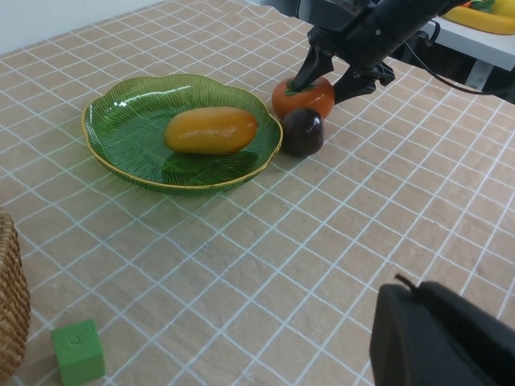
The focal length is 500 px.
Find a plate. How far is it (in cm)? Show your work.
Location: (127, 117)
Endpoints: (86, 142), (280, 127)
Span in the image = √((280 − 86)² + (142 − 127)²) = 195 px
Physical span ≈ 24.5 cm
Depth = focal length × physical span / span in the image = 500 × 24.5 / 195 = 62.8 cm
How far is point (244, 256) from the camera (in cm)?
53.4
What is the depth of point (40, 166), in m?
0.60
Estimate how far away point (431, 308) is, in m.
0.10
